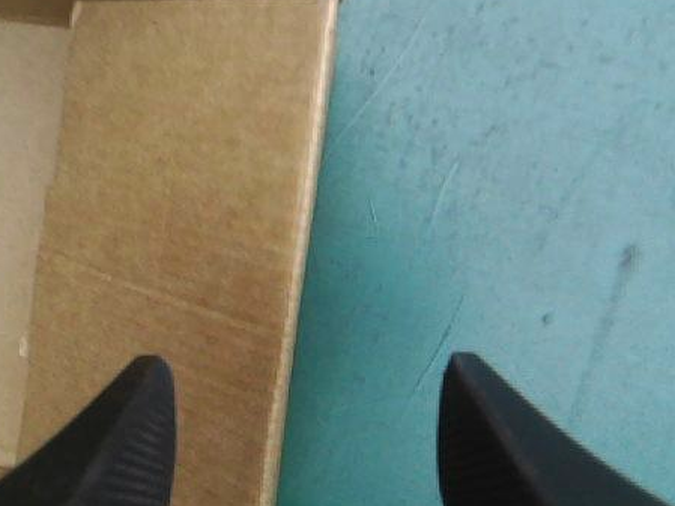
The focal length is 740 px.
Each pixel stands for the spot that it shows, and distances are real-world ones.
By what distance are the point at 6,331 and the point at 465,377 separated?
0.741 ft

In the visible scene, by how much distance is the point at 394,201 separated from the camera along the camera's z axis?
286mm

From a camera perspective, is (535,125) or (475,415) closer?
(475,415)

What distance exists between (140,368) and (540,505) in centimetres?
6.1

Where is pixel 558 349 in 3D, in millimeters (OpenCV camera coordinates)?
(82, 36, 286)

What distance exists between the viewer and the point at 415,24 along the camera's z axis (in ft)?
0.93

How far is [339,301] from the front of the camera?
0.29 metres

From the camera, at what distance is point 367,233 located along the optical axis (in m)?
0.29

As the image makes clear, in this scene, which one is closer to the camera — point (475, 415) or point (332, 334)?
point (475, 415)

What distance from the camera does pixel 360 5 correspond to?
0.934 ft

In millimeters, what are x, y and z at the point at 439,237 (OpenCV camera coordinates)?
(39, -6, 286)

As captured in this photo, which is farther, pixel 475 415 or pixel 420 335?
pixel 420 335

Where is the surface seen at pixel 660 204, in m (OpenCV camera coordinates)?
(0.119, -0.018, 0.284)

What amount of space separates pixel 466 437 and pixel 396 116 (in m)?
0.20

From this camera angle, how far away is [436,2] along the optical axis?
284 mm

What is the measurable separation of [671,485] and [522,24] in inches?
7.05

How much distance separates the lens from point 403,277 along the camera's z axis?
0.29 meters

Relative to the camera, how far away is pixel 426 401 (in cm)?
28.8

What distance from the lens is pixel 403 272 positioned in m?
0.29

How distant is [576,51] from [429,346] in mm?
124

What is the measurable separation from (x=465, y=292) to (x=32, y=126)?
7.11 inches
